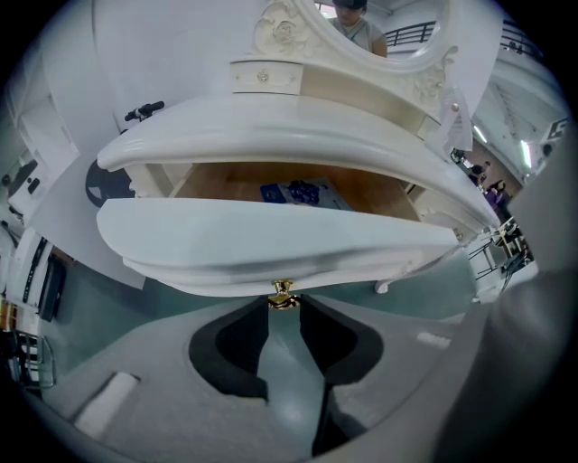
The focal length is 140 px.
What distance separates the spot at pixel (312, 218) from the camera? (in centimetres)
10.2 cm
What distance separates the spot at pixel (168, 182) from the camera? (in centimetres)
17.3 cm
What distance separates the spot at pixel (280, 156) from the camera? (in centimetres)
10.7 cm
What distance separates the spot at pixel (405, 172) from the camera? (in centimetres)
11.8 cm
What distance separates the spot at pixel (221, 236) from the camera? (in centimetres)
9.8 cm
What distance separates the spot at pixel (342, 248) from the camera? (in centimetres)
10.4 cm
